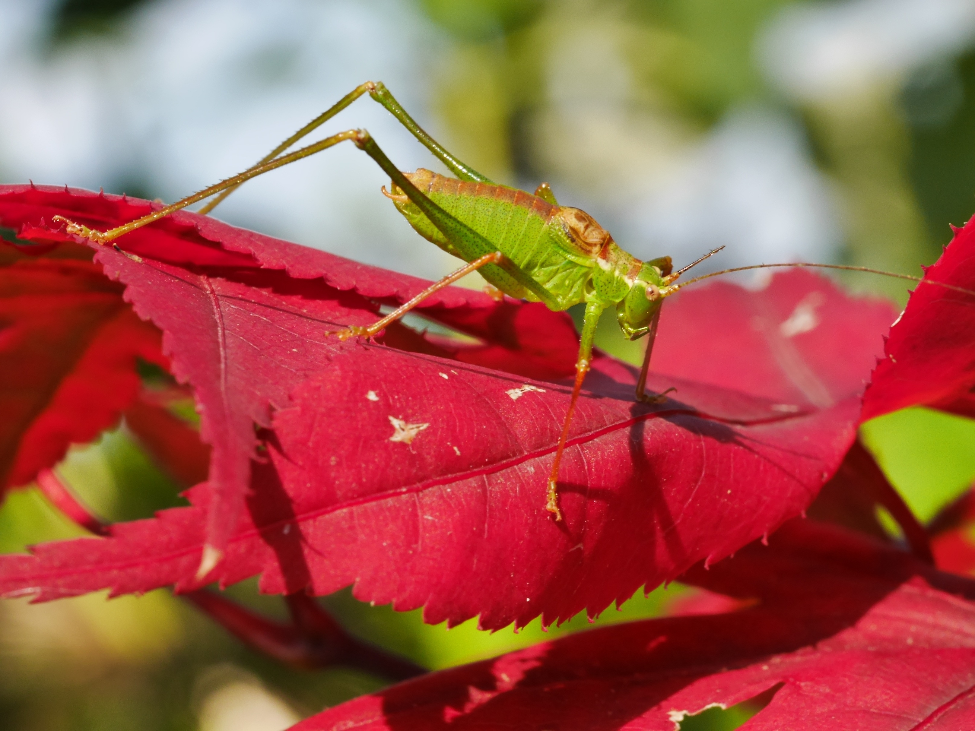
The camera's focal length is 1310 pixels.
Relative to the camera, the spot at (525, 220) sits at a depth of 6.5 cm.
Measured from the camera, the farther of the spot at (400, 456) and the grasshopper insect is the grasshopper insect.
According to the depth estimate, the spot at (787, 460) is 4.6 cm from the camera.
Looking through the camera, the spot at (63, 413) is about 5.4 cm away.
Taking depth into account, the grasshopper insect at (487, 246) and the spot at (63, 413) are 2.2 cm apart.
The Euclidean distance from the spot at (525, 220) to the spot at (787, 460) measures 2.3 cm.
